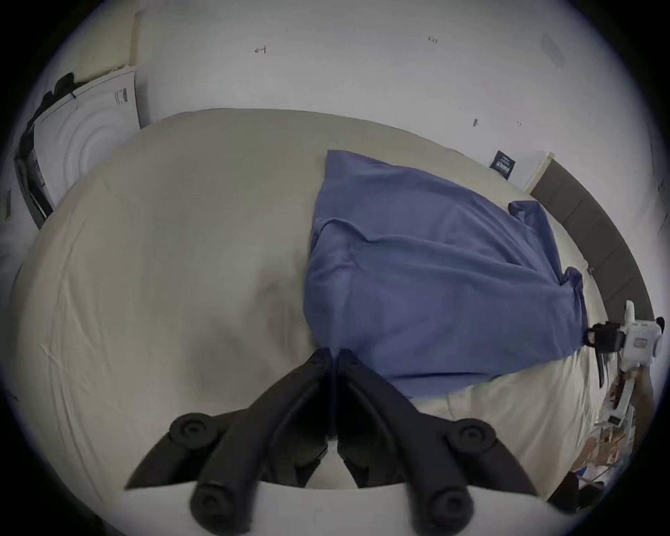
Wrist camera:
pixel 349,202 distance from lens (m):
0.211
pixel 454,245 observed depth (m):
0.204
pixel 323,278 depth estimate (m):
0.152
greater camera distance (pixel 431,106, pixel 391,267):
pixel 431,106
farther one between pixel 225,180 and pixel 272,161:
pixel 272,161
